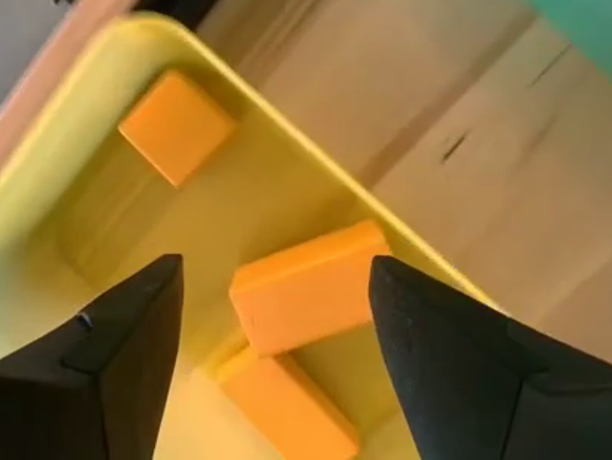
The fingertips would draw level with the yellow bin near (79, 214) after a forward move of 10 centimetres.
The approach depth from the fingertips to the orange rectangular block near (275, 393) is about 6 centimetres.
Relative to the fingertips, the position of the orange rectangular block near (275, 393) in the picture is lower.
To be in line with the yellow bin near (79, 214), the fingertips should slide 8 centimetres to the left.
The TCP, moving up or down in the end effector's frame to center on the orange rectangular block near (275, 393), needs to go 9 centimetres down.
